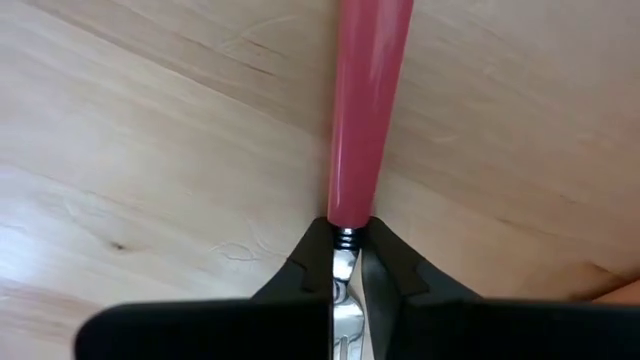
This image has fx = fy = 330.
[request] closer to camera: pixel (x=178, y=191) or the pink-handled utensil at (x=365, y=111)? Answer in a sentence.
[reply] Comparing pixel (x=178, y=191) with the pink-handled utensil at (x=365, y=111), the nearer to the camera is the pink-handled utensil at (x=365, y=111).
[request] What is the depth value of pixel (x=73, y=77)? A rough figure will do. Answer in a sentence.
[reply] Seen from the camera, pixel (x=73, y=77) lies at a depth of 9 centimeters.
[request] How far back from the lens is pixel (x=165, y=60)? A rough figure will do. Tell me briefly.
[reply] The distance from the camera to pixel (x=165, y=60) is 9 centimeters.
